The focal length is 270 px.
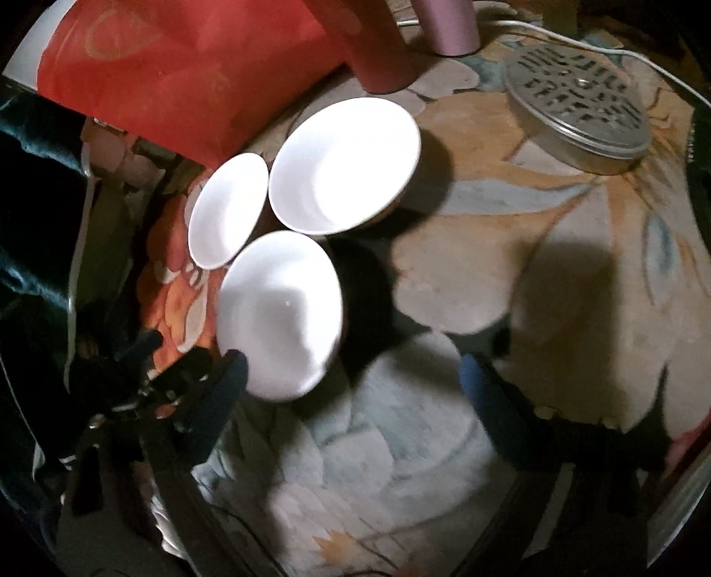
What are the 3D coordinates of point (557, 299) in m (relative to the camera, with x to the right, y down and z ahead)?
(0.131, 0.011, 0.137)

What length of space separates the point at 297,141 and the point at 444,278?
0.152m

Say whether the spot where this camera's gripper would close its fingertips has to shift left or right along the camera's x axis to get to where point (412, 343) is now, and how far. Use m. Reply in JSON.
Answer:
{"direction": "right", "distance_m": 0.039}

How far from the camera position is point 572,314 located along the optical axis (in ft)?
0.427

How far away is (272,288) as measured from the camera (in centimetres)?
20.3

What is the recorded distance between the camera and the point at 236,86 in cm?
20.9

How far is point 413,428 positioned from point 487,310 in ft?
0.302

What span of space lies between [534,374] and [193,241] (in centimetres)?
30.0

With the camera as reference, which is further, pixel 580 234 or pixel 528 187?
pixel 528 187

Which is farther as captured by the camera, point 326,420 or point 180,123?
point 180,123

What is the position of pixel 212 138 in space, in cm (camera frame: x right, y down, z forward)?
(-16.5, -17.2, 26.1)

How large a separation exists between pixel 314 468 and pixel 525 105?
0.319 metres

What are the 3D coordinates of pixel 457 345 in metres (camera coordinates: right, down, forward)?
(0.067, 0.040, 0.161)

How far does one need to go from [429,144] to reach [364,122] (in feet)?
0.186

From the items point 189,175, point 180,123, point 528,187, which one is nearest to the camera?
point 528,187

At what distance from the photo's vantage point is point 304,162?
20.2 cm

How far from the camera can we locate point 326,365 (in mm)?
144

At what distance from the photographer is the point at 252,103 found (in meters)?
0.240

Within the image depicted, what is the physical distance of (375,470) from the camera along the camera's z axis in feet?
0.537

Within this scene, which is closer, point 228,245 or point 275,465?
point 275,465

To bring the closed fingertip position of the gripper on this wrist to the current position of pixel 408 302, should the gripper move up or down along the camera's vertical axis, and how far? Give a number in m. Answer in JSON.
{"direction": "up", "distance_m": 0.023}

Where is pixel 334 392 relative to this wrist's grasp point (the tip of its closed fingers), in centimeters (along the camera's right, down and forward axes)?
(-1.3, 4.5, 6.1)

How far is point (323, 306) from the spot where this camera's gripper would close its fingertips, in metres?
0.052

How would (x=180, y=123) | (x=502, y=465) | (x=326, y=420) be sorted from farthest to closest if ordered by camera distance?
(x=180, y=123) > (x=326, y=420) > (x=502, y=465)

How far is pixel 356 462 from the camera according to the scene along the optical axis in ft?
0.561

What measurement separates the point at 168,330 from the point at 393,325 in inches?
11.90

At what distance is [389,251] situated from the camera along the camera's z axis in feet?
0.634
